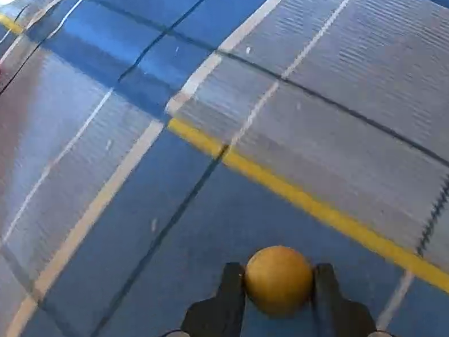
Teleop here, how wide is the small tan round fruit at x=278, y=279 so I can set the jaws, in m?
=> 0.023
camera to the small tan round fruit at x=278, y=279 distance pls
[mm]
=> 108
